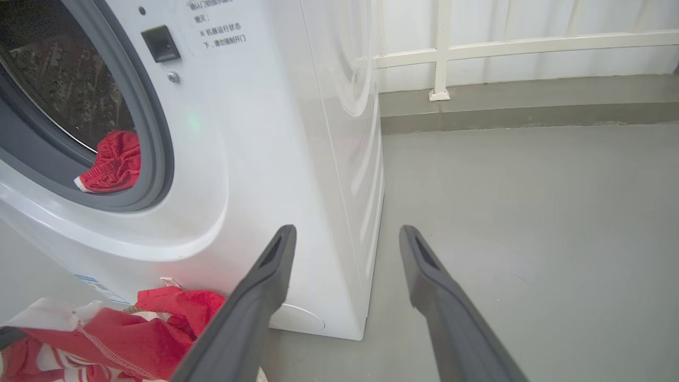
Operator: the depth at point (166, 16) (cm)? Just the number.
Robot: 16.6
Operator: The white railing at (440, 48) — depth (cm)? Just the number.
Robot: 91.8
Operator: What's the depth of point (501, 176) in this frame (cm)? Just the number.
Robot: 72.7
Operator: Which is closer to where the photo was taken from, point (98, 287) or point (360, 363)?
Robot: point (360, 363)
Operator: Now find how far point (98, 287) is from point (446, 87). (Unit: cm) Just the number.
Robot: 131.3
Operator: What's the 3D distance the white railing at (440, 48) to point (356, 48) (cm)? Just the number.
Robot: 76.4
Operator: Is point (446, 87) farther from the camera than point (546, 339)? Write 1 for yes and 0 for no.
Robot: 1
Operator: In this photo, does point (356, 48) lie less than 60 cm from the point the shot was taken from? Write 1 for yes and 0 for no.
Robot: 1
